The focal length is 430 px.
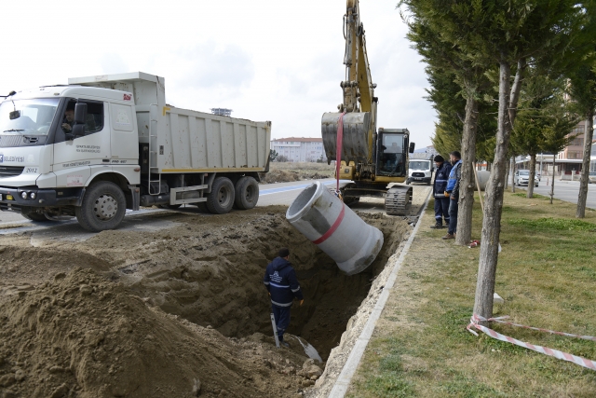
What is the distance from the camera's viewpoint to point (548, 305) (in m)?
5.09

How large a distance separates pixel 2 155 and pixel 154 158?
9.43ft

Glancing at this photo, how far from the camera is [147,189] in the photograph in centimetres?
995

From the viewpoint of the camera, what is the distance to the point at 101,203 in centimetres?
873

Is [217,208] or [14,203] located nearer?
[14,203]

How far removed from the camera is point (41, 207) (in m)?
8.34

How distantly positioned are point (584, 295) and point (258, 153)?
395 inches

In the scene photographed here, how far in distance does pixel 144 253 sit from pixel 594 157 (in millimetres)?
69750

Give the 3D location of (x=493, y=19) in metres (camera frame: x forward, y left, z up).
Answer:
(4.29, -1.95, 1.80)

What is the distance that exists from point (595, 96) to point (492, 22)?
9996 mm

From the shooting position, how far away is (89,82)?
10203 millimetres

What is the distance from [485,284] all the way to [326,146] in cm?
653

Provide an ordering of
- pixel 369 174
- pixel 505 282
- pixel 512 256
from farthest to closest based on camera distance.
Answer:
pixel 369 174 > pixel 512 256 > pixel 505 282

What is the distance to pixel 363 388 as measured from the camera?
3242 millimetres

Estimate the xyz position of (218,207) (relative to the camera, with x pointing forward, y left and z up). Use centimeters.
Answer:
(1185, 220, -23)

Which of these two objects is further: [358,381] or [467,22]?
[467,22]

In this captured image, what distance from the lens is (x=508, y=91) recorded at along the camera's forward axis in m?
4.37

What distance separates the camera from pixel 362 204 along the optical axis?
17.1 m

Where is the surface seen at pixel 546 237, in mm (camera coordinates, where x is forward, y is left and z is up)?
(9375, -5426, -835)

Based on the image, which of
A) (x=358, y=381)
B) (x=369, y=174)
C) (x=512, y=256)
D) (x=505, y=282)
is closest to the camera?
(x=358, y=381)

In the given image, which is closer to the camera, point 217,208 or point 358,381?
point 358,381

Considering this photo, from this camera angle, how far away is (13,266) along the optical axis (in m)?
5.46

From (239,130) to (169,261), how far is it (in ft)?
22.7
